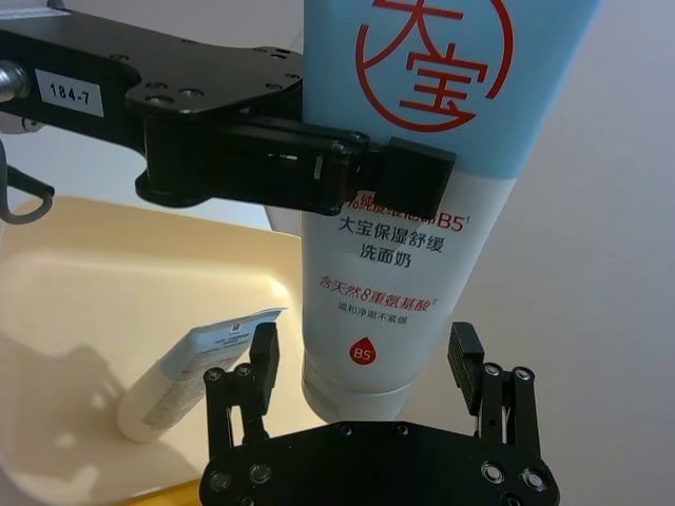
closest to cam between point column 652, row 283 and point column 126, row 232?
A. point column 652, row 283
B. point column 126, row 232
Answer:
A
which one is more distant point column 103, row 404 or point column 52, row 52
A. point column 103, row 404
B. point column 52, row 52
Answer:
A
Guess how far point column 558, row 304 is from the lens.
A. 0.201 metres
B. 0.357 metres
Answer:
B
